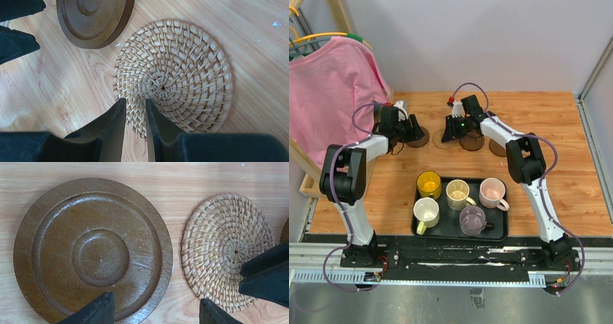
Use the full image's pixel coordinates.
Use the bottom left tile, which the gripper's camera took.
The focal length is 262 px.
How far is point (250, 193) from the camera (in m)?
0.250
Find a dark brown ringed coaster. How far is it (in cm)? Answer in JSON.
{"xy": [93, 253], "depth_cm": 18.2}
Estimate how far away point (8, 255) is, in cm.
16.5
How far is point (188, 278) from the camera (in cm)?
22.1
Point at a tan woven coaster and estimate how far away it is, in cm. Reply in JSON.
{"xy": [227, 259], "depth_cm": 23.4}
